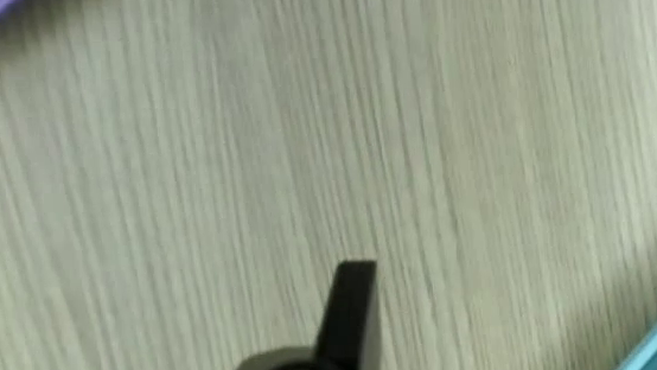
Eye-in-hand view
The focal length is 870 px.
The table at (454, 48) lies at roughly 29.0 centimetres from the camera.
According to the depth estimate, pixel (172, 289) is 32.9 centimetres from the camera.
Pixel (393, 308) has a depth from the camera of 31.6 centimetres.
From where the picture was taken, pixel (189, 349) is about 33.4 centimetres away.
